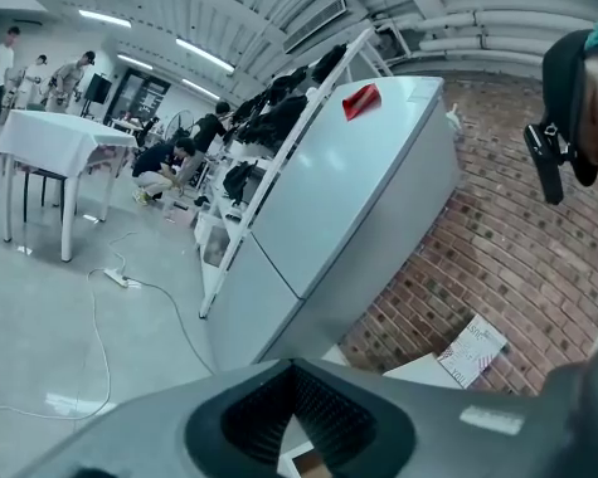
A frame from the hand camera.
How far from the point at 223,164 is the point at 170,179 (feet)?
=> 2.3 ft.
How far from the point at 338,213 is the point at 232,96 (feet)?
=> 16.2 ft.
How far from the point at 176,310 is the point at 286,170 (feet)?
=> 3.4 ft.
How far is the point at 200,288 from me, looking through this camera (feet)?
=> 4.3 ft.
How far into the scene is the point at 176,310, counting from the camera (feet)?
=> 3.3 ft.
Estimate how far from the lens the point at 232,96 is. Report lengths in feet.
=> 12.6 ft.
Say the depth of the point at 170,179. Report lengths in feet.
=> 6.7 ft.
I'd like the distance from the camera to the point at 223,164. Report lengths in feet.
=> 7.0 ft.
